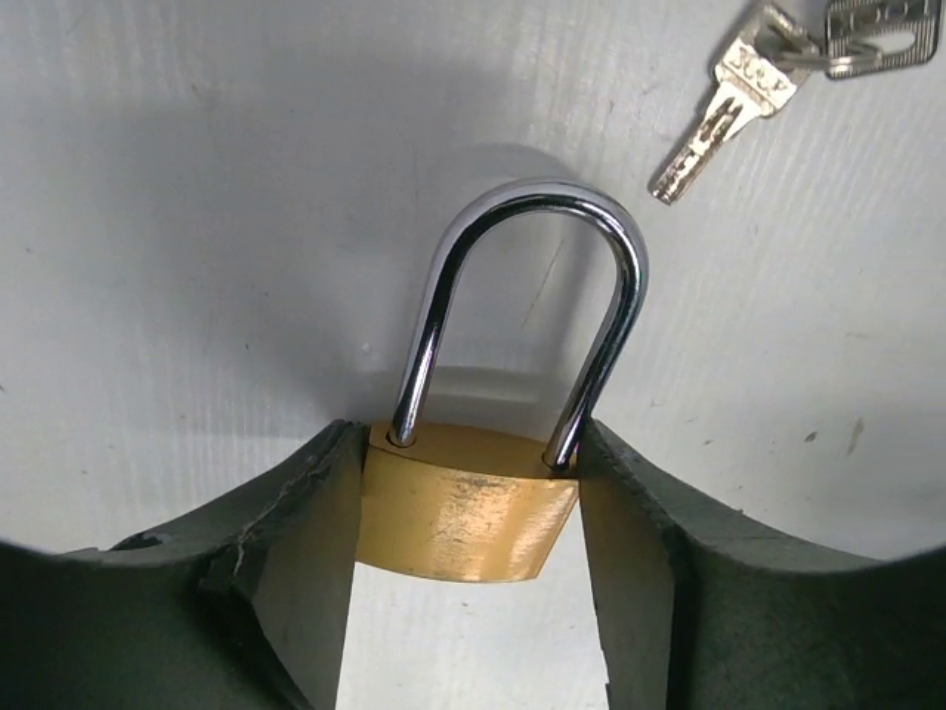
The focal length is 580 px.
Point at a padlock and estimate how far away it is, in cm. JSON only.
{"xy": [464, 503], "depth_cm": 13.1}
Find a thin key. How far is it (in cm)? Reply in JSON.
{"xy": [754, 89], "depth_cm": 11.6}
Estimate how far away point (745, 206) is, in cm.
13.3
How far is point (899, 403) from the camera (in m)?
0.18
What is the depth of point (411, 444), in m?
0.14
